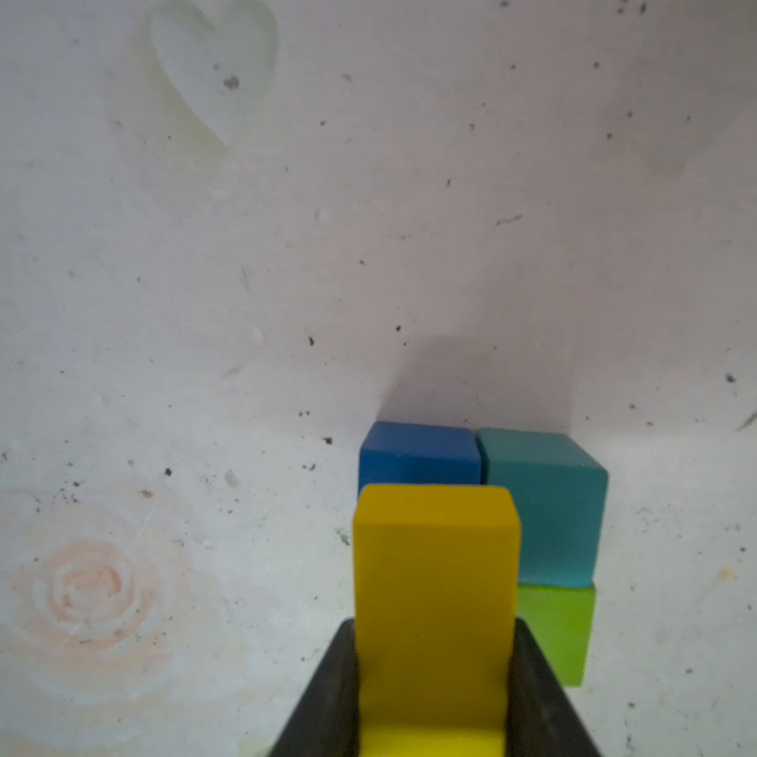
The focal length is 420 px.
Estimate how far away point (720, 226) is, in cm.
12.2
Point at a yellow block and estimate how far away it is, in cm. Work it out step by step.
Position in the image: (434, 537)
Endpoints: (356, 619), (513, 622)
Span in the image = √((513 − 356)² + (622 − 619)²) = 157 px
Real span ≈ 2.9 cm
Distance from the camera = focal length × real span ÷ span in the image = 420 × 2.9 ÷ 157 = 7.8 cm
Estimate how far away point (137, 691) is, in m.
0.148
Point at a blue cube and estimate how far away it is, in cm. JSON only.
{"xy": [409, 453], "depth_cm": 10.5}
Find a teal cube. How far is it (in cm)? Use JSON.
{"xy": [556, 482], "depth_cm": 10.3}
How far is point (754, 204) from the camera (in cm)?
12.0
